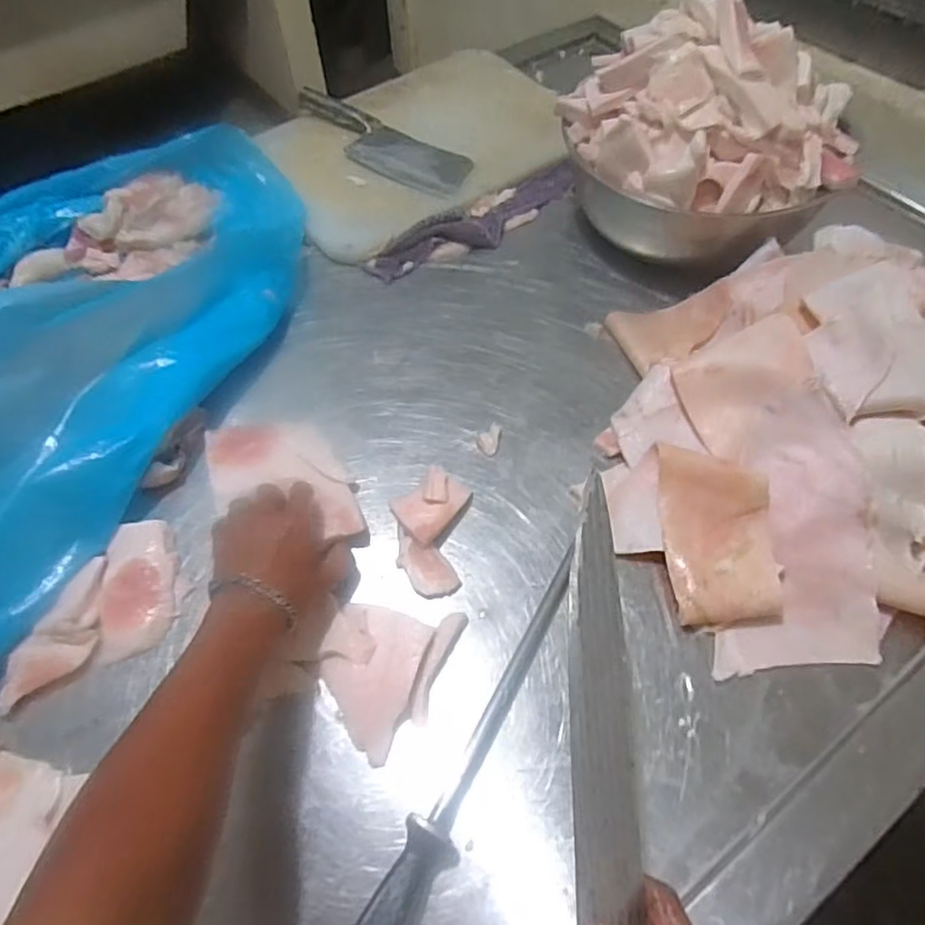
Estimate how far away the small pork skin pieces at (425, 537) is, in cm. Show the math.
Edge pixels: (437, 466), (421, 596)
Actual size ≈ 12.0 cm
Size in the image = √((437 − 421)² + (596 − 466)²) = 131 px
Focal length ≈ 630 px
Depth = focal length × actual size ÷ size in the image = 630 × 12.0 ÷ 131 = 57.7 cm
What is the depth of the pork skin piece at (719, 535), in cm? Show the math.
Edge pixels: (698, 452), (724, 626)
Actual size ≈ 15.5 cm
Size in the image = √((724 − 698)² + (626 − 452)²) = 176 px
Depth = focal length × actual size ÷ size in the image = 630 × 15.5 ÷ 176 = 55.5 cm
